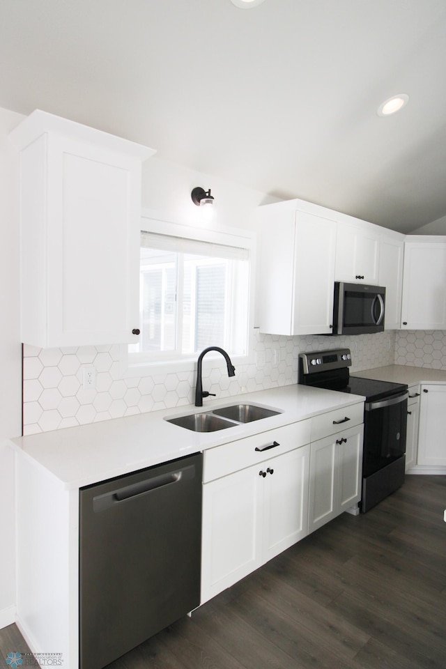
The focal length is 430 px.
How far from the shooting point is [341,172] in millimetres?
3094

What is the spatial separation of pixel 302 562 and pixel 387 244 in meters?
2.73

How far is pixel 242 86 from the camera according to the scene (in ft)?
6.77

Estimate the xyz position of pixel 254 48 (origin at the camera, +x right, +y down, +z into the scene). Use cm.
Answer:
(14, -125, 187)

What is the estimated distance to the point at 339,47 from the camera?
1989mm

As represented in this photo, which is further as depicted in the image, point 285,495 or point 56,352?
point 285,495

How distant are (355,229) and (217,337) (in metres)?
1.43

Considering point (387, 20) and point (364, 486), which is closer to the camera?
point (387, 20)

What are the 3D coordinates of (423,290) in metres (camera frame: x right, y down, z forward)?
(1.94, -0.42, 4.14)

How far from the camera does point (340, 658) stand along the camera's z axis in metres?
1.81

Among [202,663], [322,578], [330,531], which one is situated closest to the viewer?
[202,663]

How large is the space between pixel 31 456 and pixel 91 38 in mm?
1607

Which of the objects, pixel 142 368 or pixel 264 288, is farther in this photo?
pixel 264 288

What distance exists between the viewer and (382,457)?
3.23 meters

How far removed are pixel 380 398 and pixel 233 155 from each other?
199 centimetres

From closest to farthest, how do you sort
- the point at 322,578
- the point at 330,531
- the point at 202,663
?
the point at 202,663 → the point at 322,578 → the point at 330,531

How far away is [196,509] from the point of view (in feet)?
6.24

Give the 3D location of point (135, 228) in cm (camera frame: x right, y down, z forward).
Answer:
(-39, -47, 192)

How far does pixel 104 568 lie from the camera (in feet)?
5.14

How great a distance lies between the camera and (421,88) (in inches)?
96.6

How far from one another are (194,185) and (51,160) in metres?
1.10

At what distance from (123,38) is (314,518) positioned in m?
2.68

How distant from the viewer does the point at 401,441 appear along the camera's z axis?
11.3 feet
